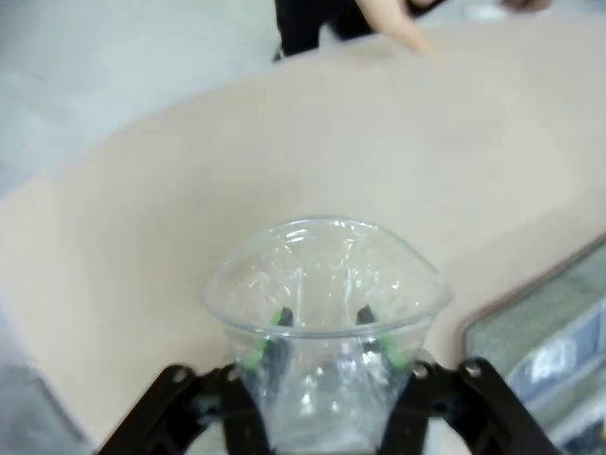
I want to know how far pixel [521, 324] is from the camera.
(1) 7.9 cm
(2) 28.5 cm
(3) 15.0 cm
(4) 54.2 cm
(2)
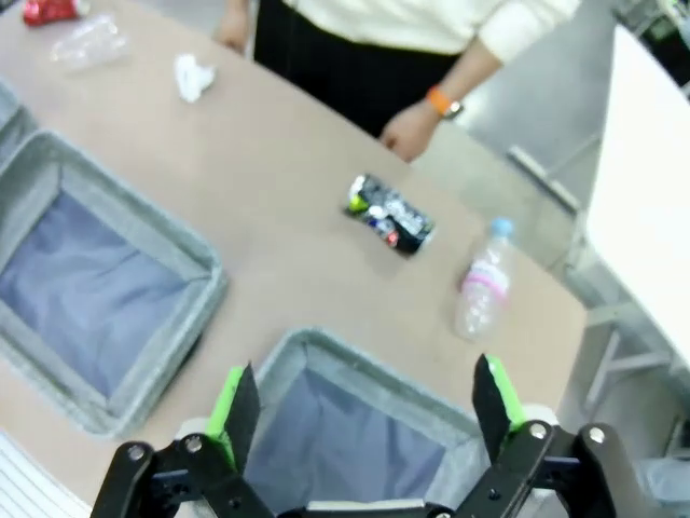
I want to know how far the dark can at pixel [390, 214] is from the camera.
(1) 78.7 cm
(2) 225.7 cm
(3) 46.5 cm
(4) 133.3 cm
(3)
